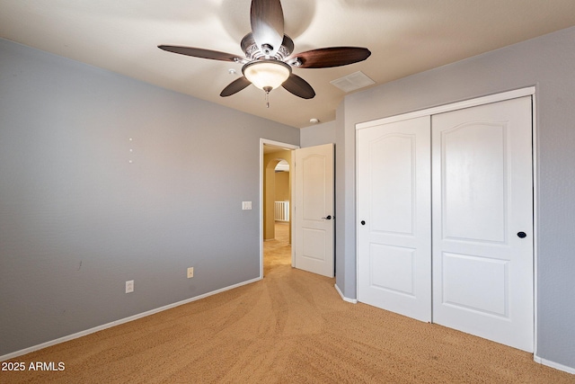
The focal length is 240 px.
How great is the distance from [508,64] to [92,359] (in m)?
4.11

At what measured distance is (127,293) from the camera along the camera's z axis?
248cm

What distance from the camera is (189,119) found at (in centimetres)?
298

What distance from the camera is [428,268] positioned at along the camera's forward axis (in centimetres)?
247

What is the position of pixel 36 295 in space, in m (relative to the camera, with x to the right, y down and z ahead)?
(-2.07, 0.85, 2.01)

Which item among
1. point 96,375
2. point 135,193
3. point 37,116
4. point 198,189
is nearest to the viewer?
point 96,375

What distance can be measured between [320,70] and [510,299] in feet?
8.59

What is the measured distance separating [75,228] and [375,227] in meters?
2.99

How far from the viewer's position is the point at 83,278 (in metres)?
2.22

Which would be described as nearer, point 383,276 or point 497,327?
point 497,327

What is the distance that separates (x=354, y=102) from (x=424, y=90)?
75 cm

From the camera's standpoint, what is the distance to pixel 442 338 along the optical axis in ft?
7.12

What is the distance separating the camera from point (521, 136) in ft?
6.52

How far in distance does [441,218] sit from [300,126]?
274 cm

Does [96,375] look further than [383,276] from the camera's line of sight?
No

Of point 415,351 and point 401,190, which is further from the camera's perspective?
point 401,190

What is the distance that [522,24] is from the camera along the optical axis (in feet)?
5.73

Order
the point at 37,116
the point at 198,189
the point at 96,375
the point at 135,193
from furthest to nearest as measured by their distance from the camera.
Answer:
the point at 198,189, the point at 135,193, the point at 37,116, the point at 96,375

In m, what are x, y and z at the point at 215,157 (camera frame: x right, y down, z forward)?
(-0.96, -0.45, 3.22)

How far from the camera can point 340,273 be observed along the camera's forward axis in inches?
125

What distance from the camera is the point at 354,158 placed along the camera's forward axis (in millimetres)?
2967

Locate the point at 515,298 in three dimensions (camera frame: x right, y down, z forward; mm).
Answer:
(1895, 882, 2025)

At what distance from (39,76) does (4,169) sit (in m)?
0.82
